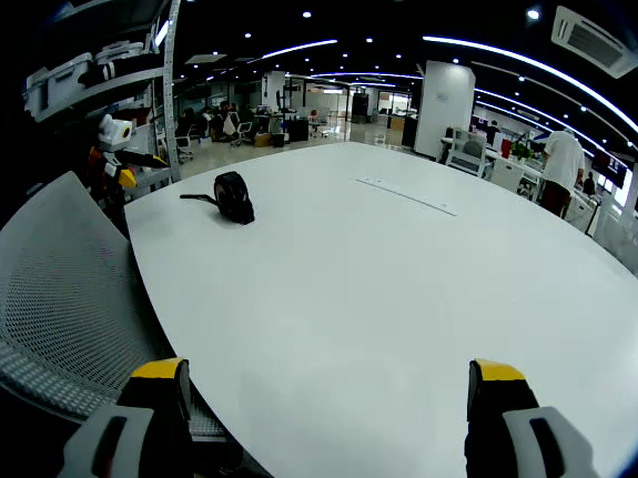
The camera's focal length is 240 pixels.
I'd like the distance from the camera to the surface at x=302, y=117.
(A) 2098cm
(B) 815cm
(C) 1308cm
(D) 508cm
(D)
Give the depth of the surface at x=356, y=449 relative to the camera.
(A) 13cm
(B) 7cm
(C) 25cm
(A)
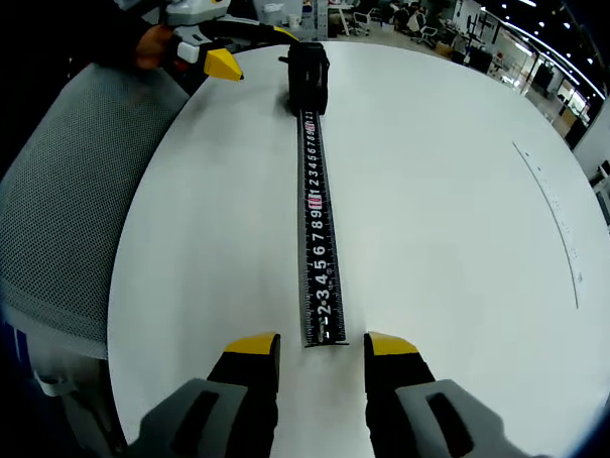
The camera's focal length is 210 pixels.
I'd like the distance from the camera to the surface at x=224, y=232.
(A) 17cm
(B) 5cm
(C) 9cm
(A)
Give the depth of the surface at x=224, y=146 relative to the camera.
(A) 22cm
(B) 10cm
(A)
